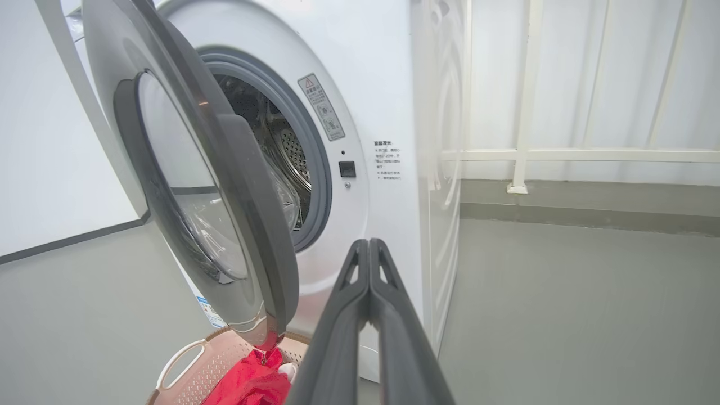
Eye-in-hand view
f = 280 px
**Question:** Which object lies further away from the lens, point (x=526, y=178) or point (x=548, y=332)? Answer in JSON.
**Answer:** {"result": "point (x=526, y=178)"}

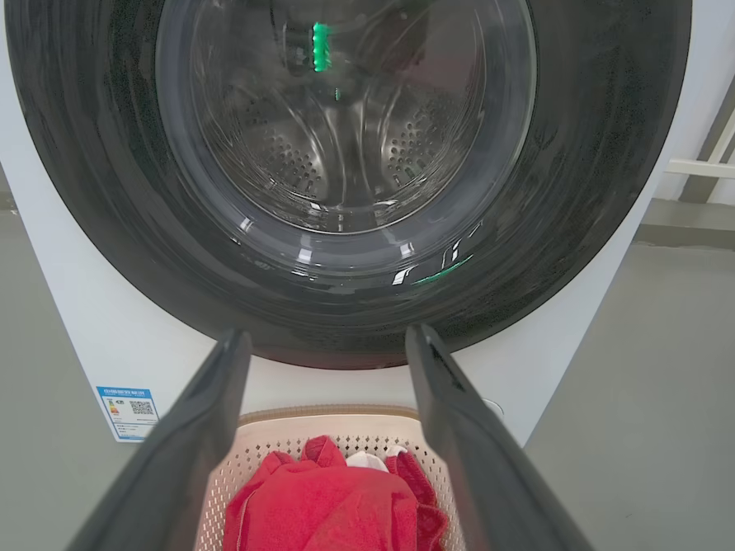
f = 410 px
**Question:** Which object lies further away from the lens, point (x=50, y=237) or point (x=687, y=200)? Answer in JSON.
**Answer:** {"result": "point (x=687, y=200)"}

